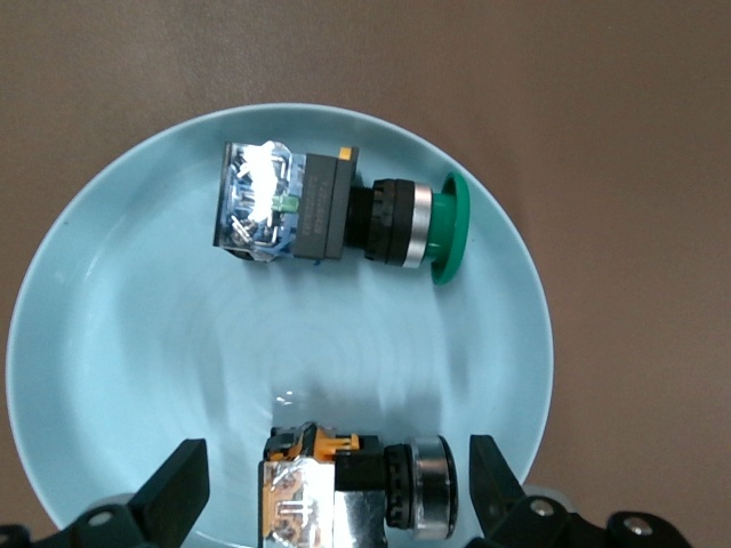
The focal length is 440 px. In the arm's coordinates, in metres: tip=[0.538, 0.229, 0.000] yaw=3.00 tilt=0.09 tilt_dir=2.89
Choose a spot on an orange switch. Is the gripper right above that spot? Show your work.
Orange switch: pixel (358, 499)
Where the gripper would land: (341, 446)
Error right in the picture: about 0.006 m
Error up in the picture: about -0.010 m
Picture right, in the arm's axes = (cos(yaw), sin(yaw)) = (cos(3.00), sin(3.00)) = (-0.990, 0.141)
Picture up, in the arm's axes = (-sin(yaw), cos(yaw)) = (-0.141, -0.990)
Move = error right * picture right + error up * picture up = 0.006 * (-0.990, 0.141) + (-0.010) * (-0.141, -0.990) = (-0.005, 0.011) m
New position = tip + move = (0.538, 0.229) + (-0.005, 0.011) = (0.533, 0.240) m
Distance to move = sqrt((-0.005)^2 + 0.011^2) = 0.012 m
Lined up (within 0.02 m)? 0.012 < 0.02, so yes
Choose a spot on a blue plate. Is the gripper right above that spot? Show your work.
Blue plate: pixel (103, 341)
Where the gripper would land: (341, 446)
Error right in the picture: about -0.085 m
Error up in the picture: about 0.041 m
Picture right, in the arm's axes = (cos(yaw), sin(yaw)) = (cos(3.00), sin(3.00)) = (-0.990, 0.141)
Picture up, in the arm's axes = (-sin(yaw), cos(yaw)) = (-0.141, -0.990)
Move = error right * picture right + error up * picture up = -0.085 * (-0.990, 0.141) + 0.041 * (-0.141, -0.990) = (0.078, -0.053) m
New position = tip + move = (0.538, 0.229) + (0.078, -0.053) = (0.616, 0.176) m
Distance to move = sqrt(0.078^2 + (-0.053)^2) = 0.094 m
Lined up (within 0.02 m)? 0.094 >= 0.02, so no
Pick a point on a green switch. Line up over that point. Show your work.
Green switch: pixel (331, 214)
Where the gripper would land: (341, 446)
Error right in the picture: about -0.001 m
Error up in the picture: about 0.086 m
Picture right, in the arm's axes = (cos(yaw), sin(yaw)) = (cos(3.00), sin(3.00)) = (-0.990, 0.141)
Picture up, in the arm's axes = (-sin(yaw), cos(yaw)) = (-0.141, -0.990)
Move = error right * picture right + error up * picture up = -0.001 * (-0.990, 0.141) + 0.086 * (-0.141, -0.990) = (-0.011, -0.085) m
New position = tip + move = (0.538, 0.229) + (-0.011, -0.085) = (0.527, 0.144) m
Distance to move = sqrt((-0.011)^2 + (-0.085)^2) = 0.086 m
Already lined up (within 0.02 m)? 0.086 >= 0.02, so no
